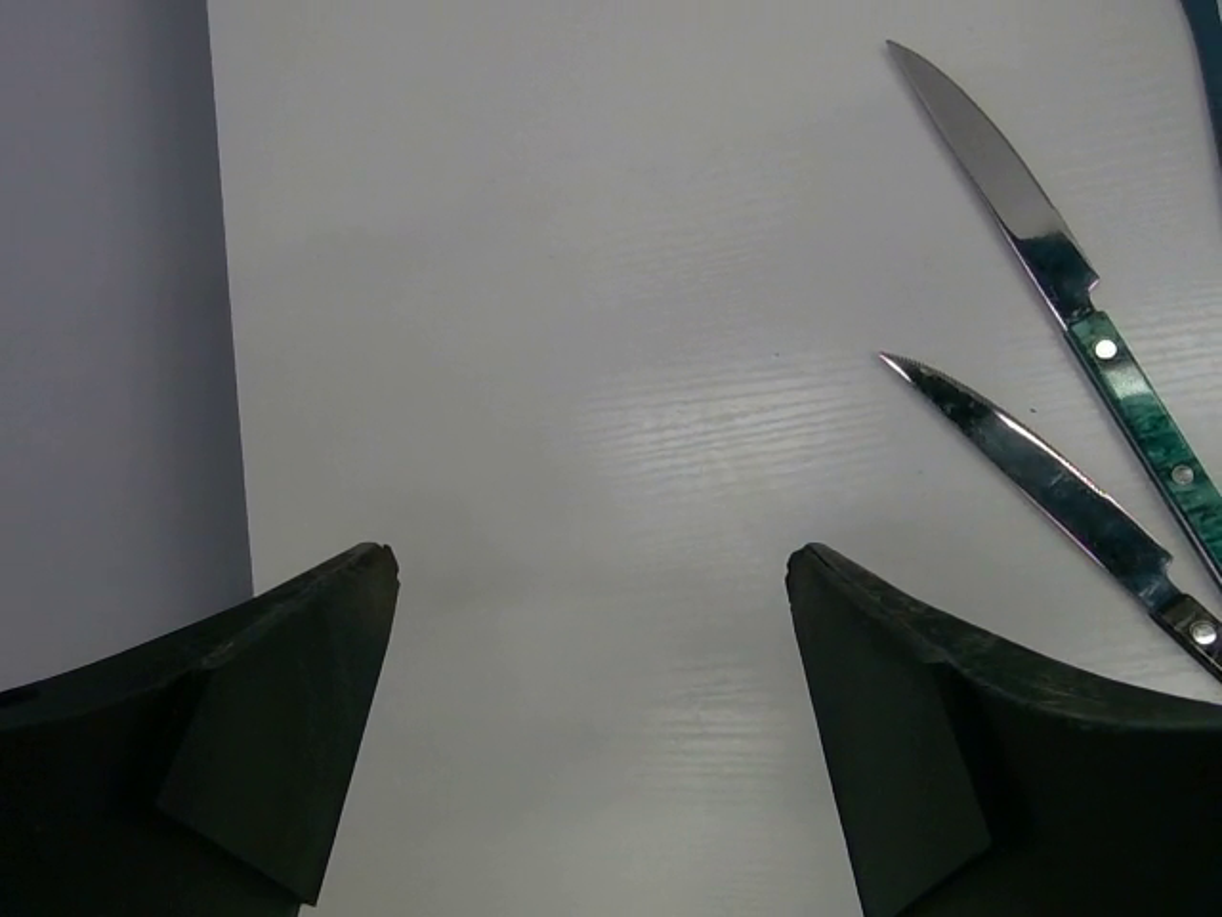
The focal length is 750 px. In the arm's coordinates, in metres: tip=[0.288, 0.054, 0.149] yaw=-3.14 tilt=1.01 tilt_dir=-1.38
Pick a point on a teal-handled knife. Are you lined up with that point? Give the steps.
Teal-handled knife: pixel (1037, 234)
Spot straight below the gripper: (706, 542)
Gap right in the image ≈ 0.116 m
Gap up in the image ≈ 0.105 m
Image right, in the arm's axes = (cos(yaw), sin(yaw)) = (cos(-3.14), sin(-3.14)) = (-1.000, -0.002)
Image up, in the arm's axes = (-sin(yaw), cos(yaw)) = (0.002, -1.000)
Move = gap right · image right + gap up · image up = 0.116 · (-1.000, -0.002) + 0.105 · (0.002, -1.000) = (-0.116, -0.105) m
New position = tip + move = (0.288, 0.054) + (-0.116, -0.105) = (0.172, -0.051) m
Distance to move = √((-0.116)² + (-0.105)²) = 0.156 m
Lined up (within 0.02 m)? 0.156 ≥ 0.02, so no
